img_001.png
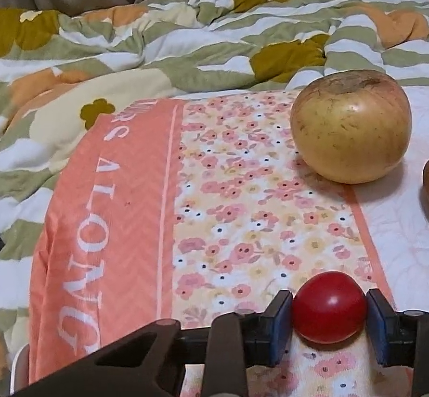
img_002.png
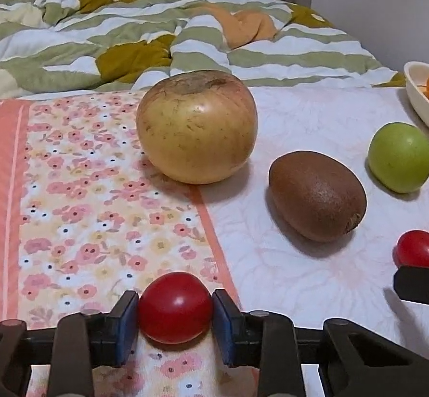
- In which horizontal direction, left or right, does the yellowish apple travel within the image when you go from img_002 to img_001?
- right
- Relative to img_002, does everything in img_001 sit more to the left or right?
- right
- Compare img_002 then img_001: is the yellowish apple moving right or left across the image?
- right
